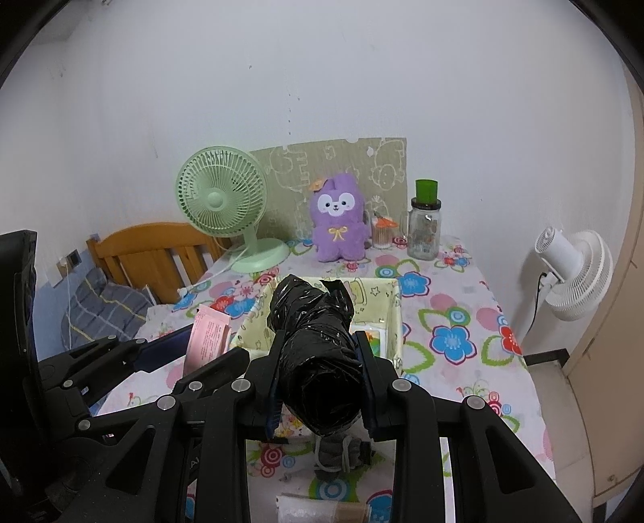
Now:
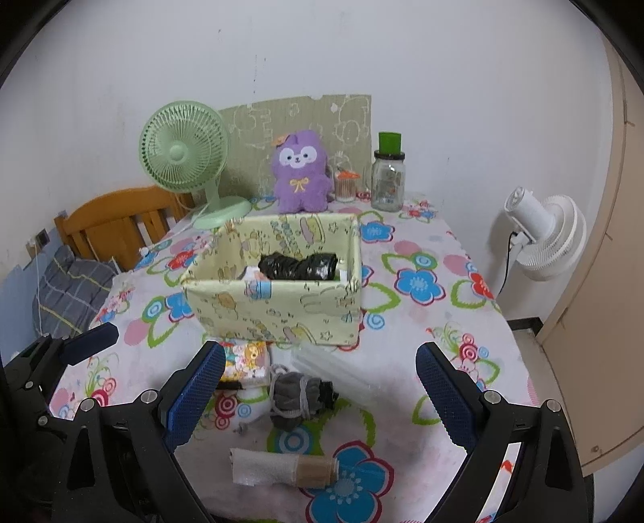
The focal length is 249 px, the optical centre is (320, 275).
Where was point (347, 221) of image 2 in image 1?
[388, 285]
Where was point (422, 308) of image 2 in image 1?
[454, 367]
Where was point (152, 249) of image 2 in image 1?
[190, 289]
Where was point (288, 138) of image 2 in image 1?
[325, 183]
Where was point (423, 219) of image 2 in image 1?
[457, 268]
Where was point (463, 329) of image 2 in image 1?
[490, 387]
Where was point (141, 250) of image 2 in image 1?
[179, 291]
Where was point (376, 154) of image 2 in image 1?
[413, 202]
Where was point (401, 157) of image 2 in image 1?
[438, 206]
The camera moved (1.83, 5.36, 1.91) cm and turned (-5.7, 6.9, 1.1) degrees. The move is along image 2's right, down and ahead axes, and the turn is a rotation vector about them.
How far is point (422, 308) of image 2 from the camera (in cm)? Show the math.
Match in image 1: (454, 367)
Lens distortion: too large to triangulate
Depth by eye ≈ 32.0 cm
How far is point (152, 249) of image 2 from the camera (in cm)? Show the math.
Match in image 1: (190, 289)
Lens distortion: too large to triangulate
Depth by eye ≈ 51.4 cm
